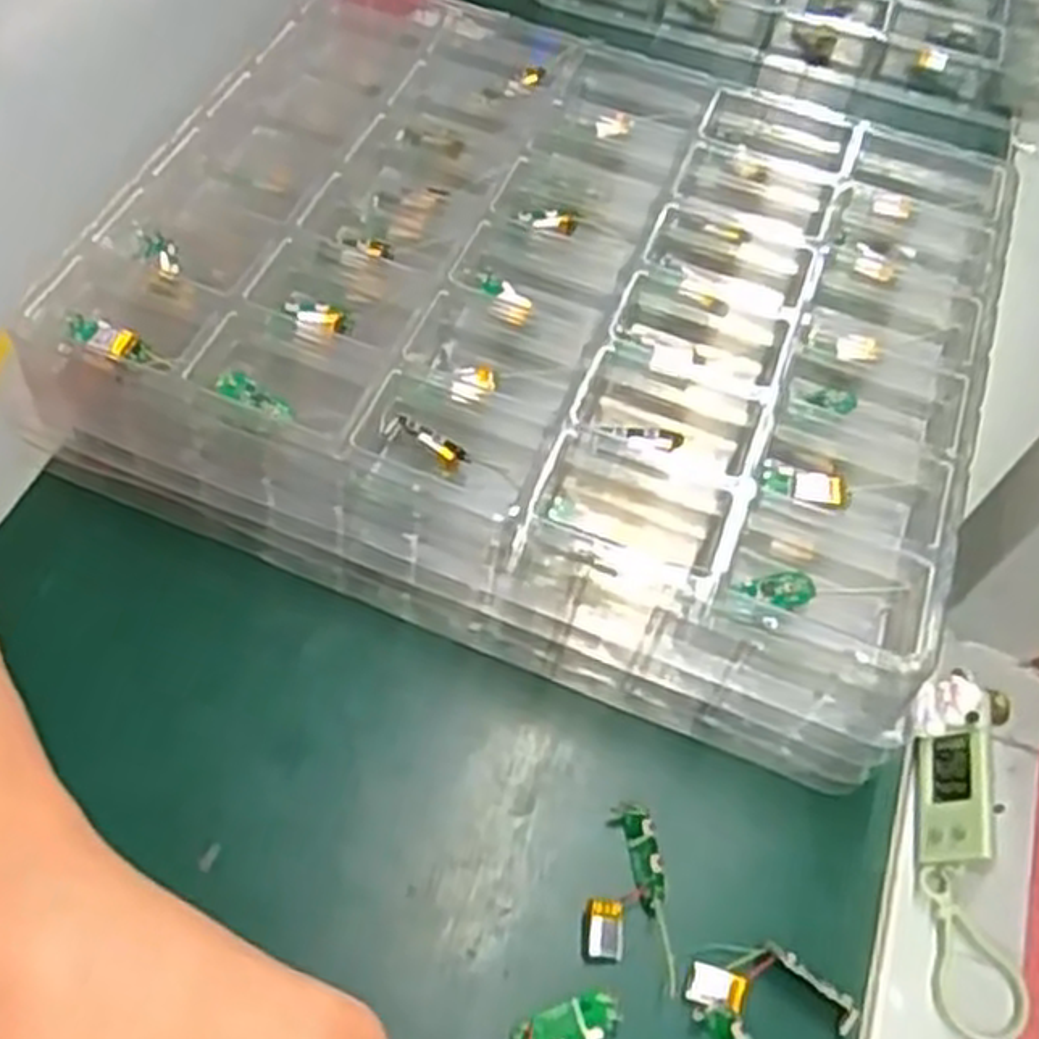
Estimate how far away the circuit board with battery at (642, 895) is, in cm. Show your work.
Endpoints: (625, 804), (677, 993)
True span ≈ 5.5 cm
Span in pixels = sqrt((677 - 625)^2 + (993 - 804)^2) = 196 px
Focal length ≈ 1090 px
Depth = focal length * true span / span in pixels = 1090 * 5.5 / 196 = 30.6 cm
